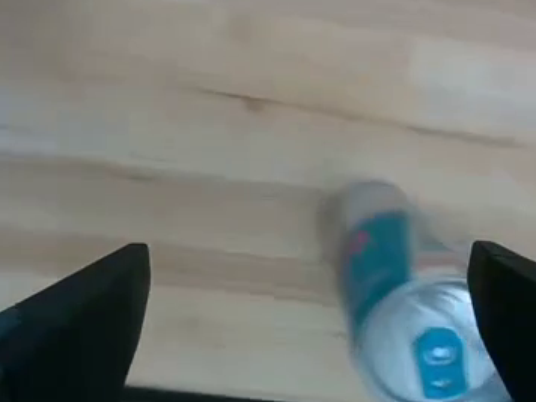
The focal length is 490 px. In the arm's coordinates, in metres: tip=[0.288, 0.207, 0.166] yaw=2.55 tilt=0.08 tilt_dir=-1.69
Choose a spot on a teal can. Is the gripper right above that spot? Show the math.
Teal can: at (417, 324)
Going straight down, the gripper lands at: (302, 134)
Gap right in the picture ≈ 0.034 m
Gap up in the picture ≈ -0.036 m
Picture right, in the arm's axes = (cos(yaw), sin(yaw)) = (cos(2.55), sin(2.55)) = (-0.830, 0.558)
Picture up, in the arm's axes = (-sin(yaw), cos(yaw)) = (-0.558, -0.830)
Move = gap right * picture right + gap up * picture up = 0.034 * (-0.830, 0.558) + (-0.036) * (-0.558, -0.830) = (-0.008, 0.049) m
New position = tip + move = (0.288, 0.207) + (-0.008, 0.049) = (0.280, 0.256) m
Distance to move = sqrt((-0.008)^2 + 0.049^2) = 0.050 m
Lined up (within 0.02 m)? 0.050 >= 0.02, so no
